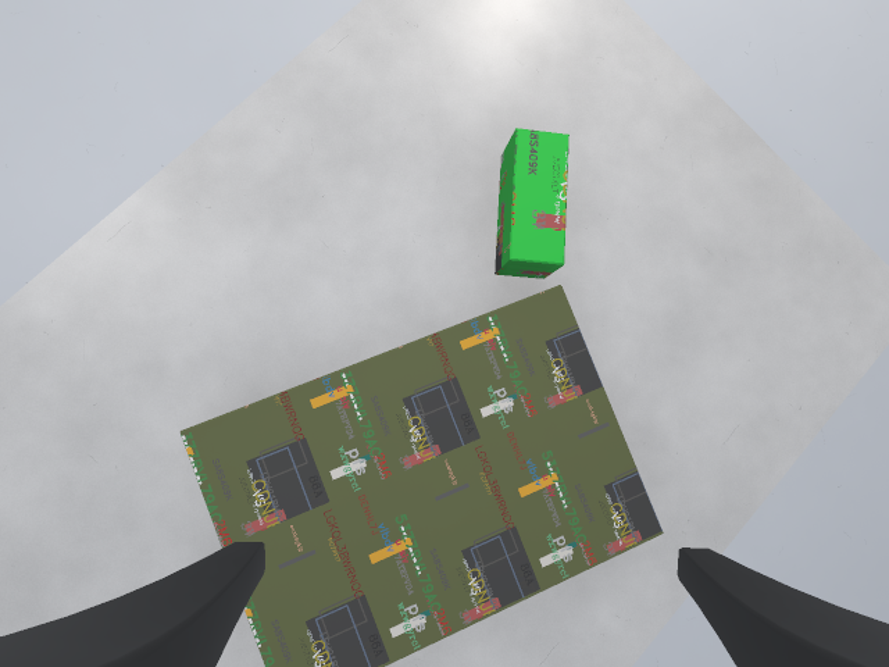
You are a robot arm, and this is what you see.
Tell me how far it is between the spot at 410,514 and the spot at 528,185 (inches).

7 in

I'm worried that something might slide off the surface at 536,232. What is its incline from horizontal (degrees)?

0°

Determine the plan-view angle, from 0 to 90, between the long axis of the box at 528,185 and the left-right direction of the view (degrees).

86°

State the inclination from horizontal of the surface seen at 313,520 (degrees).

0°

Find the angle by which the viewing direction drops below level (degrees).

80°

